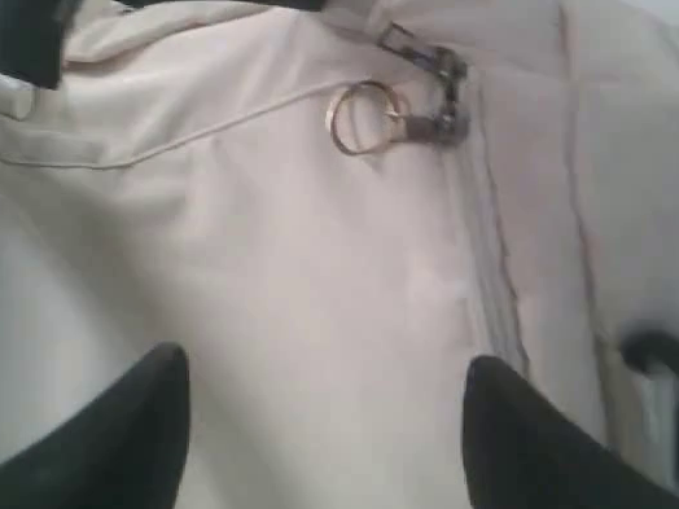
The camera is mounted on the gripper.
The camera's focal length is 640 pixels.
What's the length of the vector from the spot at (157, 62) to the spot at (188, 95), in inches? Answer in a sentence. The vector from the spot at (157, 62) to the spot at (188, 95) has a length of 1.3 inches.
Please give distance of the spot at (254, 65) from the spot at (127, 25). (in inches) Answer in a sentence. As the crow flies, the spot at (254, 65) to the spot at (127, 25) is 3.5 inches.
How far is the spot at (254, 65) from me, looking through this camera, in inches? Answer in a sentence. The distance from the camera to the spot at (254, 65) is 13.1 inches.
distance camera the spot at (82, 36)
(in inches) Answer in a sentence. In camera coordinates, the spot at (82, 36) has a depth of 14.4 inches.
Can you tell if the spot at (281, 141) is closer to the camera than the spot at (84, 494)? no
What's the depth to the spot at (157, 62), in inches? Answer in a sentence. From the viewpoint of this photo, the spot at (157, 62) is 13.9 inches away.
